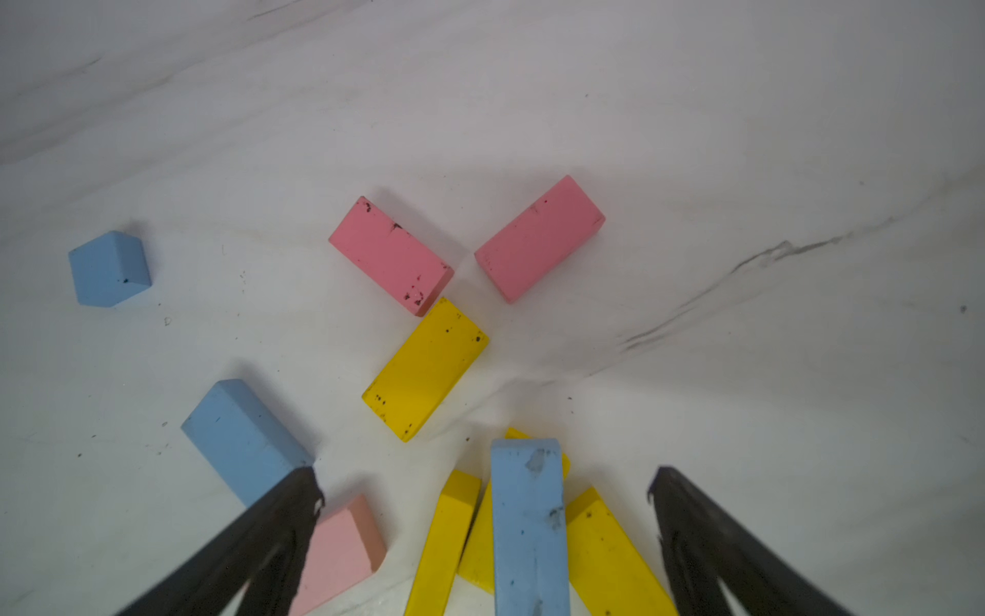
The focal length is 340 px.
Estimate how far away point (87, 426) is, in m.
0.191
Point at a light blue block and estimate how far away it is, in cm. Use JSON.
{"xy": [111, 274], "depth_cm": 18.7}
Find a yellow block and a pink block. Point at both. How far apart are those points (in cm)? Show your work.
Yellow block: at (446, 343), depth ≈ 16.6 cm
Pink block: at (385, 251), depth ≈ 17.6 cm
Offset in the image plane ≈ 5.3 cm
Depth offset = 17.6 − 16.6 = 1.0 cm
Straight-line distance = √(offset in the image plane² + depth offset²) = √(5.3² + 1.0²) = 5.4 cm
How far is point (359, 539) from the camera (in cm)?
15.6
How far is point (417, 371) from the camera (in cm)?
16.5
